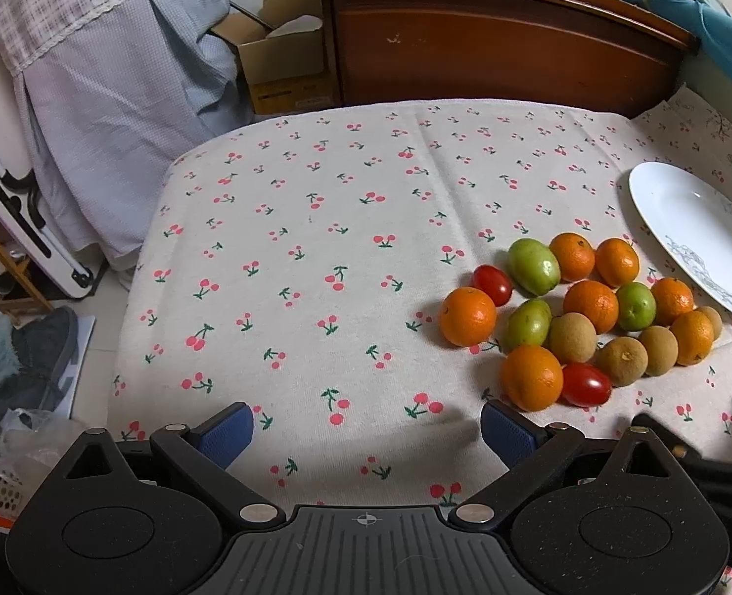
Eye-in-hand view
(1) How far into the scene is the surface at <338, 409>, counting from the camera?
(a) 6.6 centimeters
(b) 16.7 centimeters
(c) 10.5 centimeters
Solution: b
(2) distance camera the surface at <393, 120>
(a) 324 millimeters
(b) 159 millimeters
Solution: a
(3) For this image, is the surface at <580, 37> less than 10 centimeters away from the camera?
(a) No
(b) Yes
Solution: a
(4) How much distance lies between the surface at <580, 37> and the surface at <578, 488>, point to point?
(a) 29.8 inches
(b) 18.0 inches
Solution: b
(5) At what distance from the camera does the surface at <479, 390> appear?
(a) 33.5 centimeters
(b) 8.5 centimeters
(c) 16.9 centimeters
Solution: c
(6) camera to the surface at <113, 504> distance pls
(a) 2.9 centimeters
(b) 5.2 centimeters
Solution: b
